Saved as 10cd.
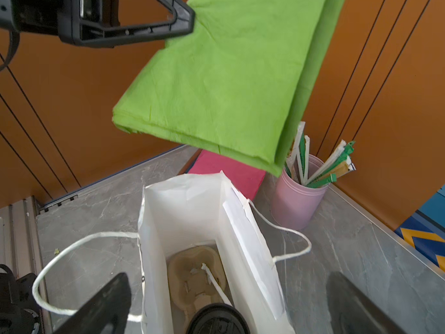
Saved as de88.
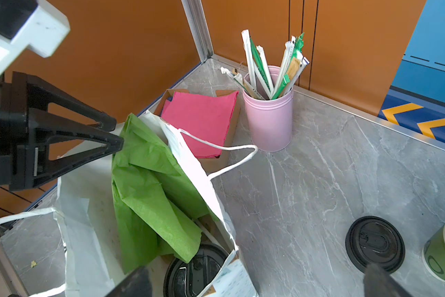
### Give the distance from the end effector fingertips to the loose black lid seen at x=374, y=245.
0.365 metres.

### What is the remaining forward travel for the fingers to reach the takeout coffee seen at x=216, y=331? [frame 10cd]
0.091 metres.

